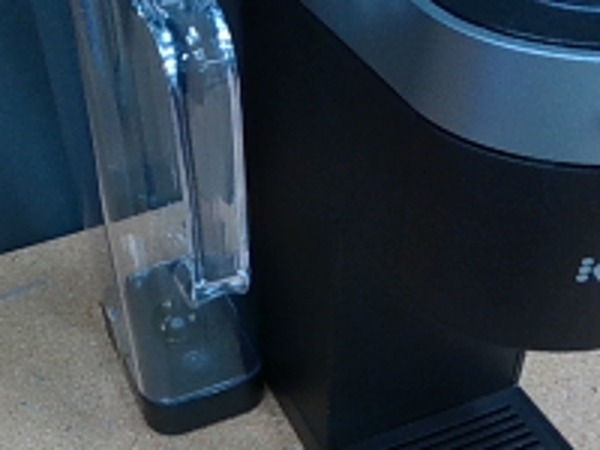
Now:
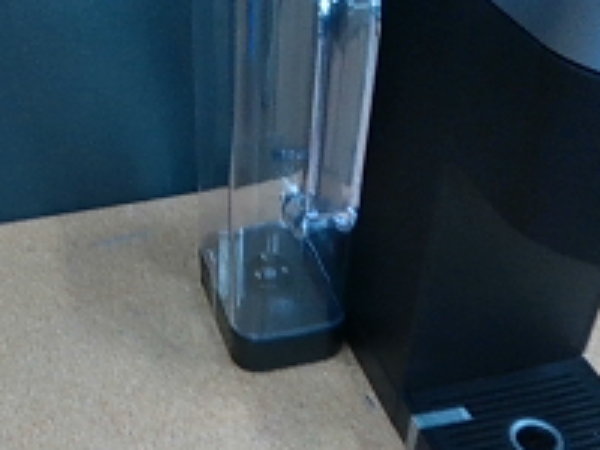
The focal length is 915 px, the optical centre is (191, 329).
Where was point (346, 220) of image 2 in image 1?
[239, 282]
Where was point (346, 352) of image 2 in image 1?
[269, 400]
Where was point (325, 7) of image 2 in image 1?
[171, 65]
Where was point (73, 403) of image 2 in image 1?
out of view
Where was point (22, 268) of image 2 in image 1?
out of view
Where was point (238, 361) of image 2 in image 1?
[153, 425]
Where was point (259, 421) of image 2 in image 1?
out of view
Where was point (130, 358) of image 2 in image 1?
[36, 434]
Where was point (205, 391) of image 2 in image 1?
out of view
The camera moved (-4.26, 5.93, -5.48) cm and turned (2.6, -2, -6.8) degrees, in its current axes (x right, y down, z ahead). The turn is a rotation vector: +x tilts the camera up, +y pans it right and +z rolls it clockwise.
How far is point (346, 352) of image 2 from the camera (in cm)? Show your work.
In image 1: (269, 400)
Lens distortion: small
Corrected for the turn = (269, 400) rotated by (-2.6, 2, 6.8) degrees = (290, 453)
Shift in y = 453 - 352 = 101 px
Pixels from centre = 453 - 329 = 124 px
Depth = (focal length × move down - pixels from centre × move ahead) / shift = (915 × 5.93 - 124 × (-5.48)) / 101 = (5425.95 - (-679.52)) / 101 = 6105.47 / 101 = 60.5 cm
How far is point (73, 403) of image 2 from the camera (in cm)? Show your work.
In image 1: out of view, so can't triangulate
Estimated depth ≈ 58.3 cm
